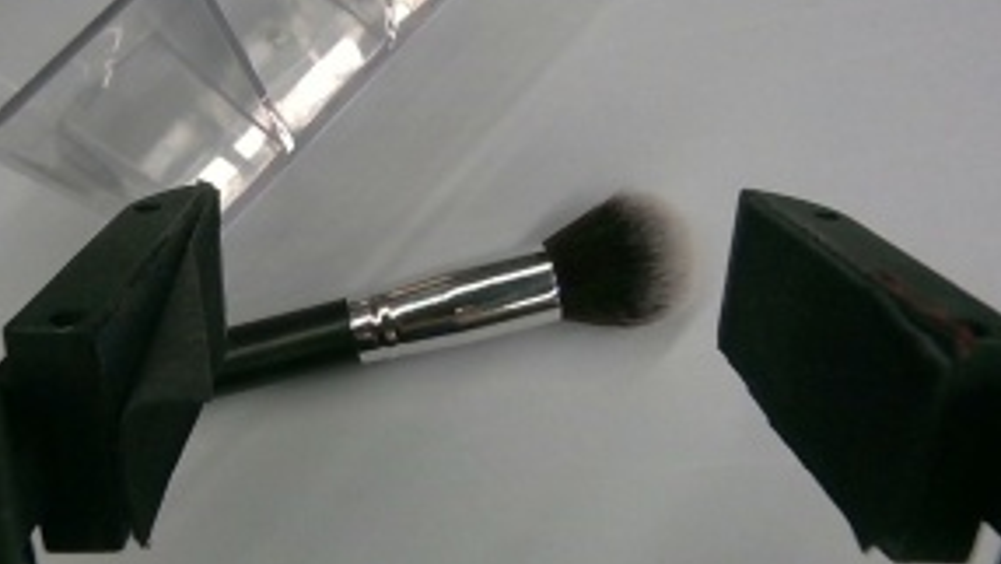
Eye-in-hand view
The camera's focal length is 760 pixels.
the chrome ferrule_width (centimeters):
1.7
object length the chrome ferrule (centimeters):
5.0
the makeup brush camera distance (centimeters):
18.2
